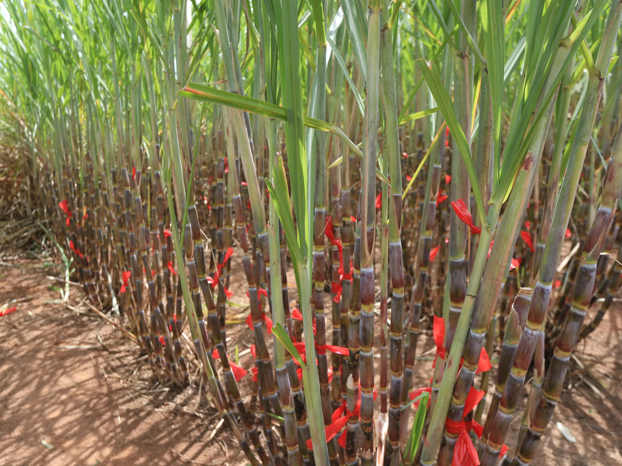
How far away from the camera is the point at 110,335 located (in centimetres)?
150

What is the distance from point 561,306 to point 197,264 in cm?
100

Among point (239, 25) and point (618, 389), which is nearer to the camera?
point (239, 25)

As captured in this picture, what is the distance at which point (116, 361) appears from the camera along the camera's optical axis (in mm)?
1351

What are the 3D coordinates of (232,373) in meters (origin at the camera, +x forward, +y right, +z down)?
(0.76, -0.13, 0.24)

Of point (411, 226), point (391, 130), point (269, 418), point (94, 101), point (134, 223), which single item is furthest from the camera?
point (411, 226)

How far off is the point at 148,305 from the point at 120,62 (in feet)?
2.60

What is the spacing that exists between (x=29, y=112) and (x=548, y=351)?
2.34m

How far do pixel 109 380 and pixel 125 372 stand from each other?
0.18 ft

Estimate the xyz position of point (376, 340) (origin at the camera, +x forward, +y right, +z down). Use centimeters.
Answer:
(144, 21, 34)

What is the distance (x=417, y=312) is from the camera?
795 mm

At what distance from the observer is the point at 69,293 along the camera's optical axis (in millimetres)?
1805

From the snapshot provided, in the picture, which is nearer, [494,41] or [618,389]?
[494,41]

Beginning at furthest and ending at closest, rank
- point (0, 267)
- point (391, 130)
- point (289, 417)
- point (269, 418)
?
1. point (0, 267)
2. point (269, 418)
3. point (289, 417)
4. point (391, 130)

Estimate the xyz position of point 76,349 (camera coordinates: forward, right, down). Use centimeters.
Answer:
(139, -72, 36)

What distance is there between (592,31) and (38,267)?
223cm

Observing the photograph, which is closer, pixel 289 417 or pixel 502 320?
pixel 289 417

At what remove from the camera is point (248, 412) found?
0.97 metres

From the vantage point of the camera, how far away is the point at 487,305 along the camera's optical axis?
393mm

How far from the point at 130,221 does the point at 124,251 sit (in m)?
0.31

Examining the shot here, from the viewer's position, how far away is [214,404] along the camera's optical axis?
1.12 meters

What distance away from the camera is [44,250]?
228cm

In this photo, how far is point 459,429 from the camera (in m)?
0.46
